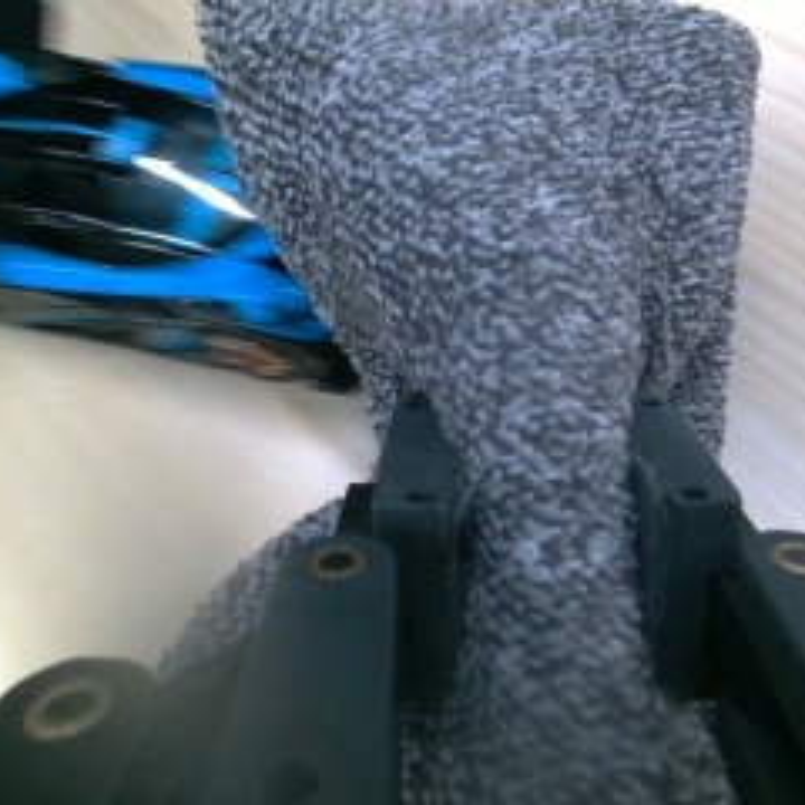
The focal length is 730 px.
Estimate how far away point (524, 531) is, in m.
0.08
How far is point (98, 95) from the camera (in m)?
0.15
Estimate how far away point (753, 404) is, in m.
0.14
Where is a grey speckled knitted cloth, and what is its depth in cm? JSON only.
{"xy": [494, 145], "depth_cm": 9.0}
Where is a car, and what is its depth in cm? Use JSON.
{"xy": [45, 209], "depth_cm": 14.5}
